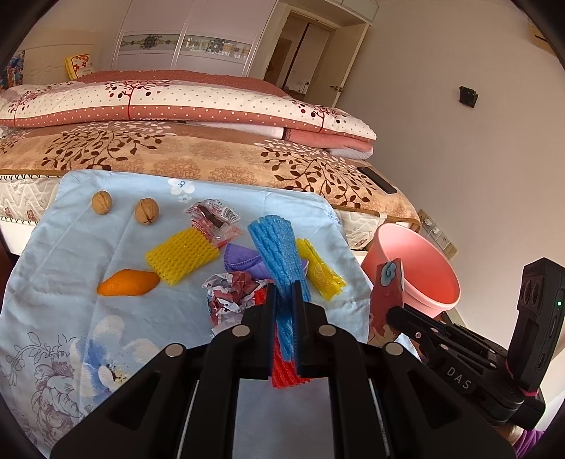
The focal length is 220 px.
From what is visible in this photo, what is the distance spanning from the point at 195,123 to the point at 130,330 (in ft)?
1.967

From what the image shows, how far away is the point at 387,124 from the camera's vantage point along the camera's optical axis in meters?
1.647

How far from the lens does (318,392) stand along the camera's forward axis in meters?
0.165

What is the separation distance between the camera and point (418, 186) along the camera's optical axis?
1375 millimetres

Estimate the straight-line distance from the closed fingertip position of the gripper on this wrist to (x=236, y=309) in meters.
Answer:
0.074

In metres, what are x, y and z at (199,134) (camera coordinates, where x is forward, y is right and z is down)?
(0.511, -0.226, -0.264)

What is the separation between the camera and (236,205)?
352 millimetres

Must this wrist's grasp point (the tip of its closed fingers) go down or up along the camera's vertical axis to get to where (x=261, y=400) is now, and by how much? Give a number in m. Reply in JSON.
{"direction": "down", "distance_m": 0.109}

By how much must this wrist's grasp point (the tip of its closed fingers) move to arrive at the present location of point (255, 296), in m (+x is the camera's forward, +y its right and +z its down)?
(0.066, -0.026, 0.024)

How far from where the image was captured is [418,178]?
1.380 meters

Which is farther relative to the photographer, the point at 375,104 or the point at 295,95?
the point at 295,95

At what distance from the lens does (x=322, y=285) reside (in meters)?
0.260

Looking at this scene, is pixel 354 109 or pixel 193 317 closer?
pixel 193 317

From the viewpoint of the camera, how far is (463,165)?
1.018m

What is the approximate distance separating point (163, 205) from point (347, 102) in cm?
256.8

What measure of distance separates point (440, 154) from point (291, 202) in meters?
1.450

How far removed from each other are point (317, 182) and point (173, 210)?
352 mm

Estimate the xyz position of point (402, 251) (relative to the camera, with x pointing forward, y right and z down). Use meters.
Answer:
(0.452, 0.276, 0.042)

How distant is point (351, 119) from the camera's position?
26.50 inches

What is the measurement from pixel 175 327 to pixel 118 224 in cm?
16.9

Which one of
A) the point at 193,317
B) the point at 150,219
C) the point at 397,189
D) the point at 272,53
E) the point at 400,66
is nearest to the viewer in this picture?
the point at 193,317

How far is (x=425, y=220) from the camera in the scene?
4.219 feet

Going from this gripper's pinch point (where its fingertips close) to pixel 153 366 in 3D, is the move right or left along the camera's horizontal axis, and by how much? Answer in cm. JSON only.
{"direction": "left", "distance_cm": 4.2}

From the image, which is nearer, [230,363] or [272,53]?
[230,363]

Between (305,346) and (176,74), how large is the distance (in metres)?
1.660

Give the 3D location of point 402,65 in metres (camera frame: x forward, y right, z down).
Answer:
(1.357, 1.116, -1.572)

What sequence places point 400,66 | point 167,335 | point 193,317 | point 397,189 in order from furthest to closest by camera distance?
1. point 400,66
2. point 397,189
3. point 193,317
4. point 167,335
